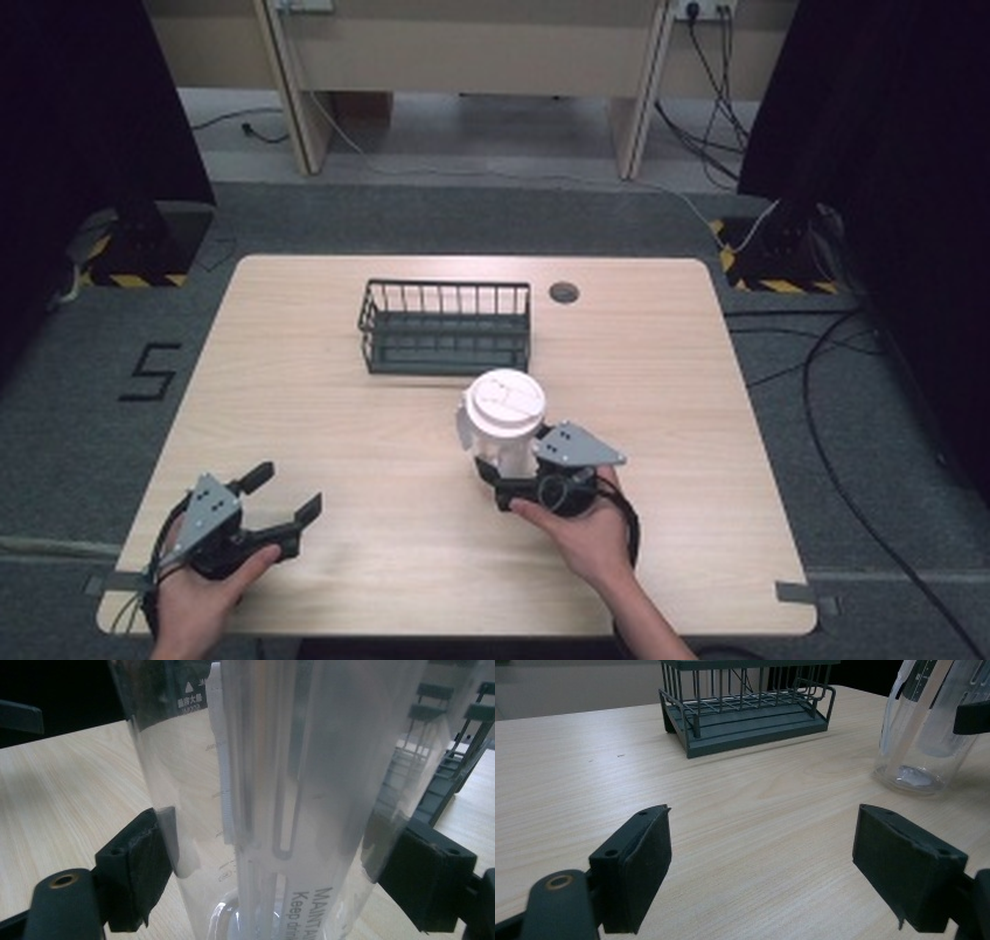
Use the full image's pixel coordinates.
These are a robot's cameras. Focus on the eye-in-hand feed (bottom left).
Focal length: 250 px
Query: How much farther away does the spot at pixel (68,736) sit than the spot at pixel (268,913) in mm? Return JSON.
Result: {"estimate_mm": 328}
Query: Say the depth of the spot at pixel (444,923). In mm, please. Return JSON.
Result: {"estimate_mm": 69}
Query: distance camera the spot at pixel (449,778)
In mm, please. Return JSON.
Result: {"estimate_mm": 215}
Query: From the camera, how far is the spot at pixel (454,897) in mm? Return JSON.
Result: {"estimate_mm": 66}
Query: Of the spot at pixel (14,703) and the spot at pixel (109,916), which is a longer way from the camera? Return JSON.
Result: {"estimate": "spot at pixel (14,703)"}
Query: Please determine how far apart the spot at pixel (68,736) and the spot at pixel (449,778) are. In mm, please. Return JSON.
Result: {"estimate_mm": 499}
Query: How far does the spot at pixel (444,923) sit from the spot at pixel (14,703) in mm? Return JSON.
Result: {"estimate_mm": 341}
